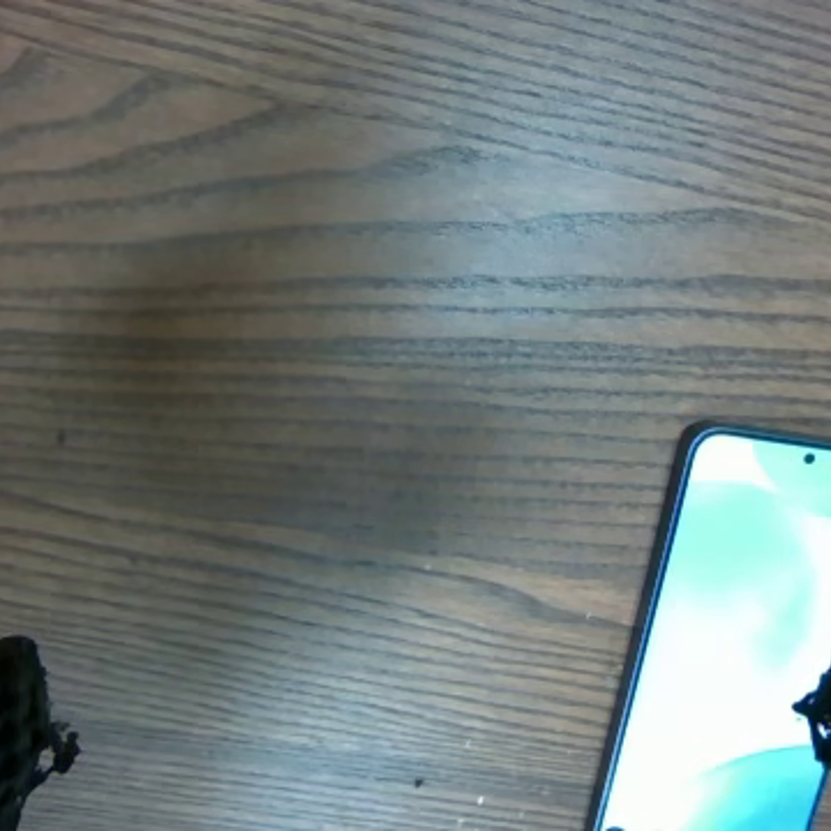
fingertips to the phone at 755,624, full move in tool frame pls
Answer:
10.7 centimetres right, 9.1 centimetres down, 11.4 centimetres forward
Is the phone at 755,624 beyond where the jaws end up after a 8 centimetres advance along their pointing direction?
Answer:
Yes
